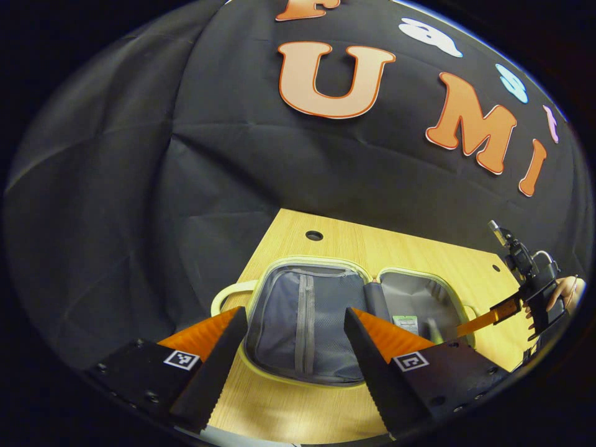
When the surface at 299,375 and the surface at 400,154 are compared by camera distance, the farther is the surface at 400,154.
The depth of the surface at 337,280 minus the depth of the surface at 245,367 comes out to 218 mm.
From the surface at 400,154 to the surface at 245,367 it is 745 mm.
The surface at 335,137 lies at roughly 566 mm from the camera.
